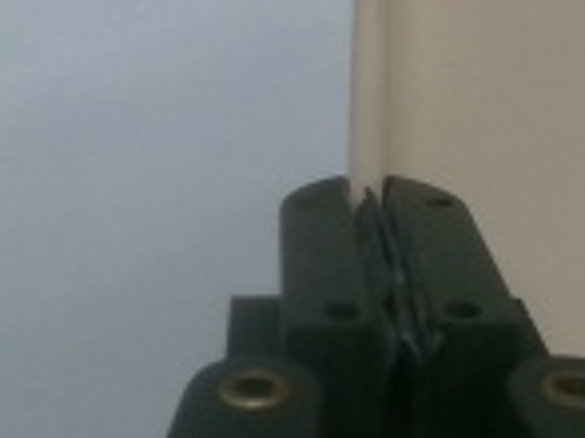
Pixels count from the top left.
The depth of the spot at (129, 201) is 10.2 inches.
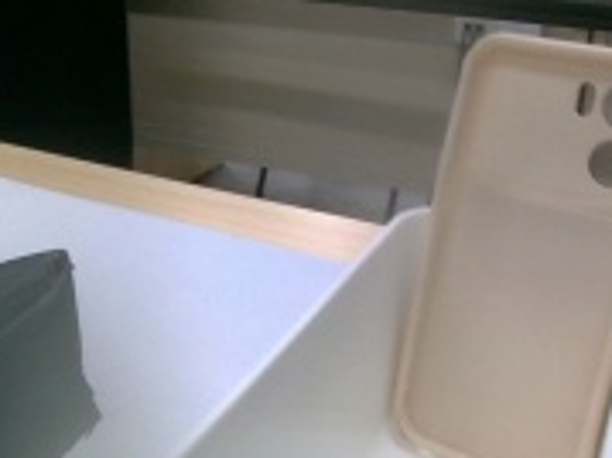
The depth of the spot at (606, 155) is 10.4 inches.
